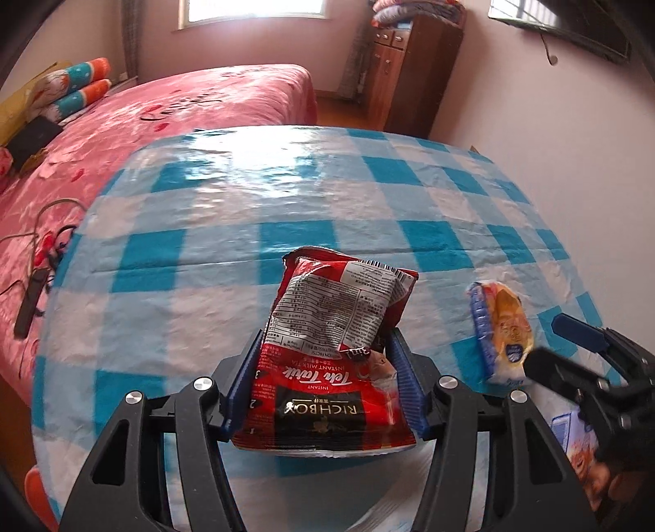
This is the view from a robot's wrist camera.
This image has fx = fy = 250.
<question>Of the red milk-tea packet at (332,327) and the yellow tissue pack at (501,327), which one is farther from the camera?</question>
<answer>The yellow tissue pack.</answer>
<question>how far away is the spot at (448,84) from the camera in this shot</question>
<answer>1023 millimeters.</answer>
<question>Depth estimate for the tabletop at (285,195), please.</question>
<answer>203 millimeters.</answer>
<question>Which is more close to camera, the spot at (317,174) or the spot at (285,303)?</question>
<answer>The spot at (285,303).</answer>
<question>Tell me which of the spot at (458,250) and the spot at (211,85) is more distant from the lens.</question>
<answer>The spot at (211,85).</answer>
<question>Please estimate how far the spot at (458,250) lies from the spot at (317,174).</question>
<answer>146 millimeters.</answer>
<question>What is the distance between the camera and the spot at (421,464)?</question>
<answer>97 millimeters.</answer>
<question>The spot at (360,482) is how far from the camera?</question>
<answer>91 millimeters.</answer>
